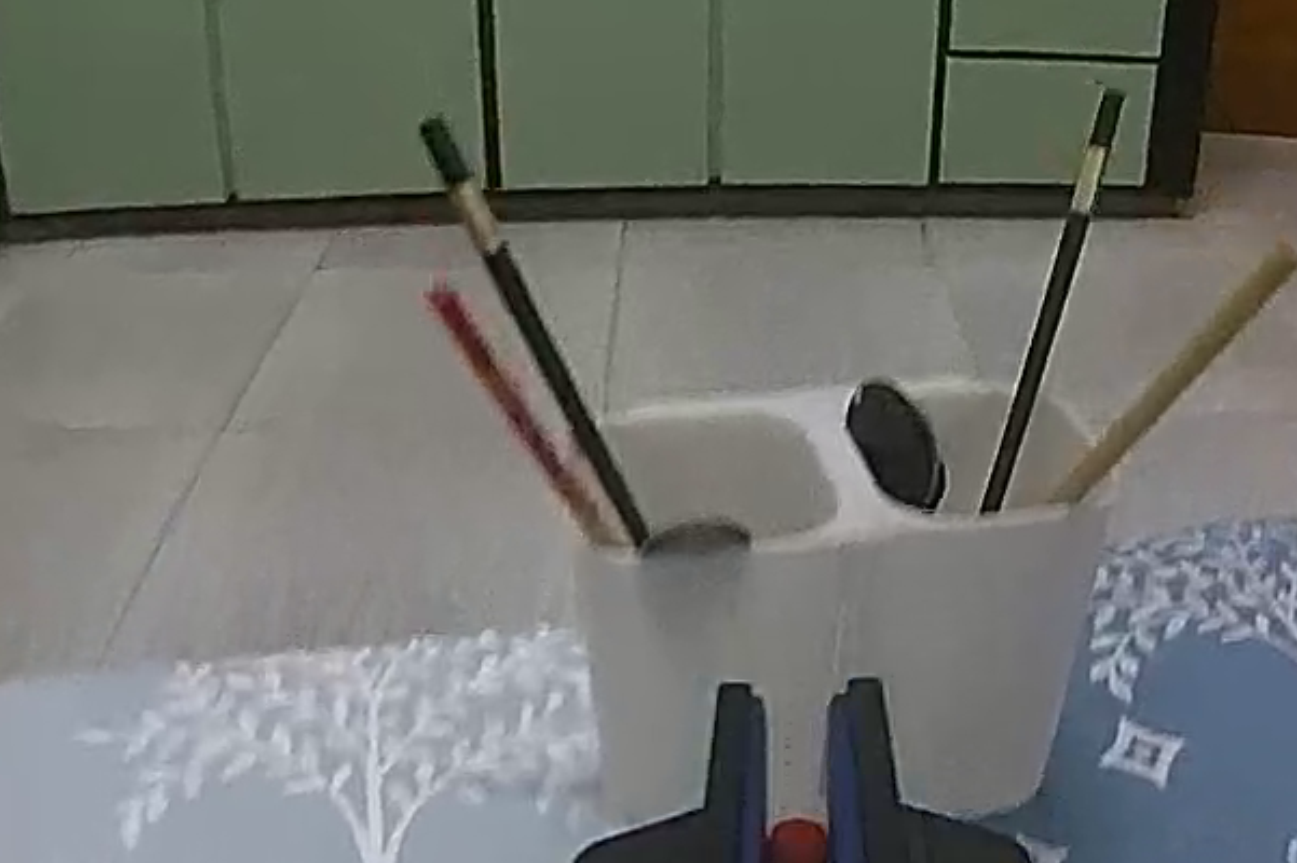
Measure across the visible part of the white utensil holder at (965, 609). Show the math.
True size: about 14.3 cm
Edges: (579, 603), (1089, 596)
Size in the image = sqrt((1089 - 579)^2 + (603 - 596)^2) = 510 px
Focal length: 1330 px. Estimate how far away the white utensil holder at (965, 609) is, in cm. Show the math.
Depth = focal length * true size / size in the image = 1330 * 14.3 / 510 = 37.3 cm
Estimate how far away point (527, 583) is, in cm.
134.6
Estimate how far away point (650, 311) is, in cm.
190.9
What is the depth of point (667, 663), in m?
0.342
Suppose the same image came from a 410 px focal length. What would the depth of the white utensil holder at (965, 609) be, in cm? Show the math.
Depth = focal length * true size / size in the image = 410 * 14.3 / 510 = 11.5 cm
